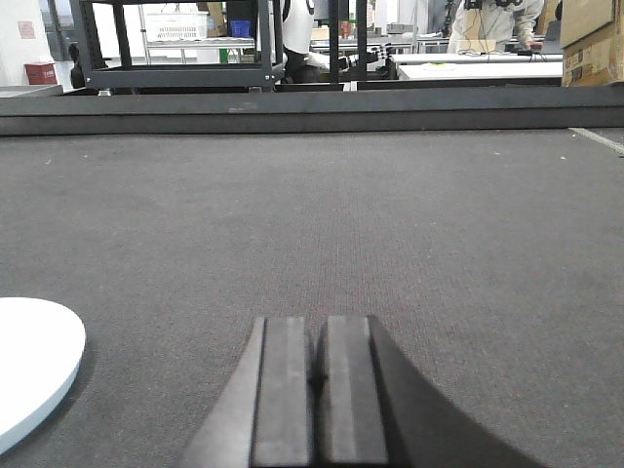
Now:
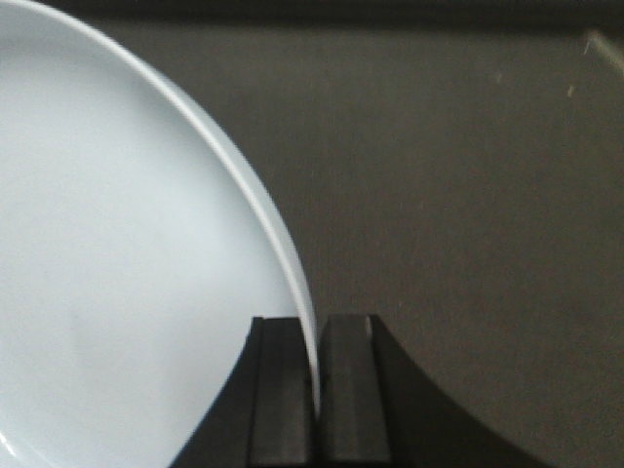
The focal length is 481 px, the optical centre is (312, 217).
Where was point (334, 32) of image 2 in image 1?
[351, 134]
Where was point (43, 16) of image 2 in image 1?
out of view
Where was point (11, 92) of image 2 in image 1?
out of view
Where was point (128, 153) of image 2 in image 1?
out of view
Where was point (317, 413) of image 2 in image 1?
on the gripper
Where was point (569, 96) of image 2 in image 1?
[563, 160]
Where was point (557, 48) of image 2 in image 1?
[547, 135]
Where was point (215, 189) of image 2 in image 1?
out of view
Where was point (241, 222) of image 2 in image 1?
out of view
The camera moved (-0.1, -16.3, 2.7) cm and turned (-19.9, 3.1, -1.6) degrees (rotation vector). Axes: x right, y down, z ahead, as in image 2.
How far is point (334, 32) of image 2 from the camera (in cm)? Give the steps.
In image 1: (351, 134)
Lens distortion: small
Without the rotation = (351, 134) rotated by (19.9, -3.1, 1.6) degrees = (333, -56)
Shift in y = -56 − 32 = -88 px
Pixels from centre = -56 − 217 = -273 px
Depth = (focal length × move down − pixels from centre × move ahead) / shift = (481 × (-16.3) − (-273) × 2.7) / (-88) = (-7840.3 − (-737.1)) / (-88) = -7103.2 / (-88) = 80.7 cm
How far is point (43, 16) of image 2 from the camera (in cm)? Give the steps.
In image 1: out of view, so can't triangulate
Depth by eye ≈ 12.1 cm
